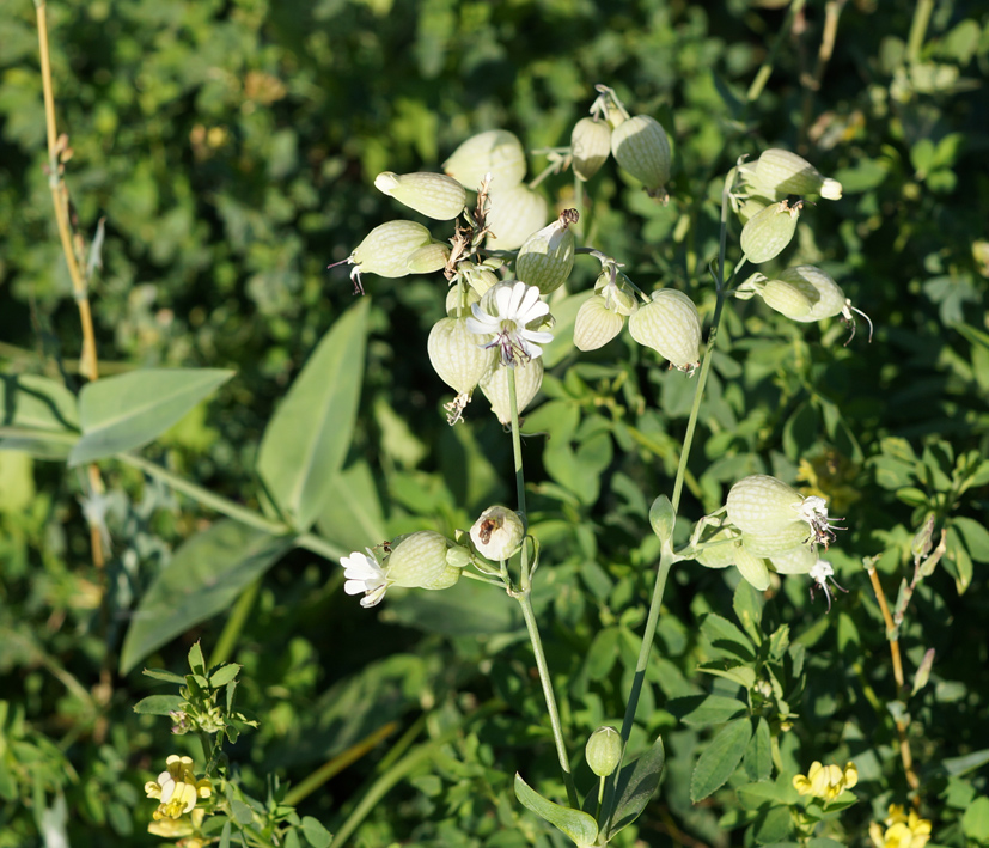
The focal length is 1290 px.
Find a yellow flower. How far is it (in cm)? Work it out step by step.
Location: (177, 788)
Edges: (154, 819), (191, 760)
Size in pixels = sqrt((191 - 154)^2 + (819 - 760)^2) = 70 px
Real size: about 1.4 cm
Depth = focal length * real size / size in pixels = 1290 * 1.4 / 70 = 25.8 cm
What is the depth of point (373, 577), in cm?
25.7
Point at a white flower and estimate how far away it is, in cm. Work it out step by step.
Location: (511, 321)
Edges: (493, 287), (532, 358)
Size in pixels = sqrt((532 - 493)^2 + (358 - 287)^2) = 81 px
Real size: about 1.5 cm
Depth = focal length * real size / size in pixels = 1290 * 1.5 / 81 = 23.9 cm
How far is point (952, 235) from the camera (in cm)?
37.5
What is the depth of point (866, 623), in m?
0.310
